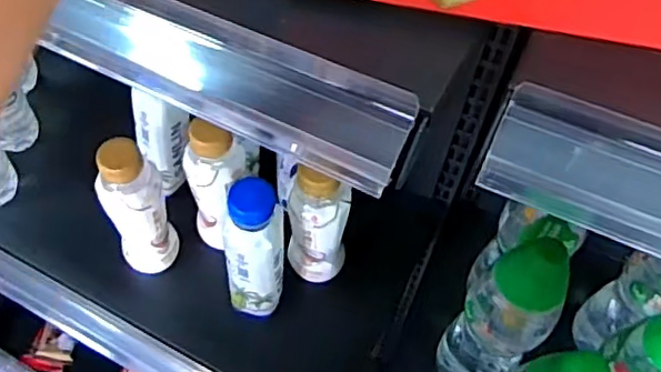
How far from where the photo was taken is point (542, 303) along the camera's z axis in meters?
0.501

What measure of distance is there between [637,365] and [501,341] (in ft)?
0.318

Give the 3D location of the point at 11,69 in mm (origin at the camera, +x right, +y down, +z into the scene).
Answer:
(-97, -36, 191)

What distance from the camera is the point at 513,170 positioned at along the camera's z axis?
0.300 meters

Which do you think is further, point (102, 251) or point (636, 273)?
point (102, 251)

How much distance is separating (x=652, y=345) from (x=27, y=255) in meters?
0.635

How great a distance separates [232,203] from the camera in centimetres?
53.6

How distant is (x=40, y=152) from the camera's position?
30.52 inches

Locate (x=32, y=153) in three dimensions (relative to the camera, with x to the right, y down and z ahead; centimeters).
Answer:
(-37.0, -4.0, 77.6)

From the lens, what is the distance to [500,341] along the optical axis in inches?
21.56

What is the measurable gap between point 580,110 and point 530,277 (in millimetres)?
219

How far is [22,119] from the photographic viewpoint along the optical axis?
2.457 ft

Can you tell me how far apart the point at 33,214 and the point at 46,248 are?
4.5cm

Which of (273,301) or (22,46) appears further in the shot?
(273,301)

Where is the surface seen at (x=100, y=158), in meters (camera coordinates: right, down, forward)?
(-0.203, -0.025, 0.557)

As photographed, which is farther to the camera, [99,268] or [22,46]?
[99,268]

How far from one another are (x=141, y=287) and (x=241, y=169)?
0.773ft

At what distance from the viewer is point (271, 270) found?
0.603m

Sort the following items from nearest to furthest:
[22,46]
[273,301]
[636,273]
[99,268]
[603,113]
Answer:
[22,46], [603,113], [636,273], [273,301], [99,268]

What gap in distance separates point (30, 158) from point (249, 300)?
35.1 cm

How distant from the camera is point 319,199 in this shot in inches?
23.29

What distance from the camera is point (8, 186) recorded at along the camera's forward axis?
71.2 cm

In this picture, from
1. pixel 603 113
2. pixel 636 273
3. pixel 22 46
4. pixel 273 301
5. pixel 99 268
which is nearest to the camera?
pixel 22 46
